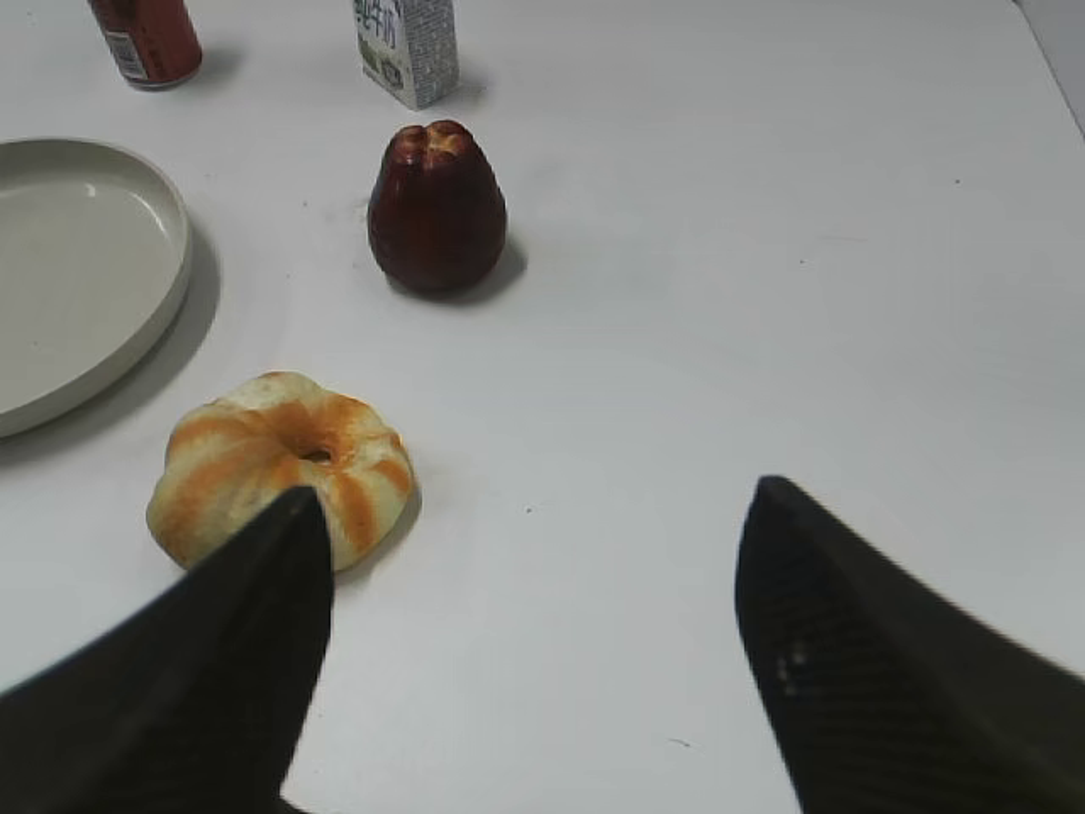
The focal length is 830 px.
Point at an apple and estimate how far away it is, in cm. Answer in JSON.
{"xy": [438, 219], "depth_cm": 40.9}
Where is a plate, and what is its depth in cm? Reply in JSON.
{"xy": [95, 233], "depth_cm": 47.1}
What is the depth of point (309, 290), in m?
0.459
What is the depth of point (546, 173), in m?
0.510
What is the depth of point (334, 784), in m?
0.302
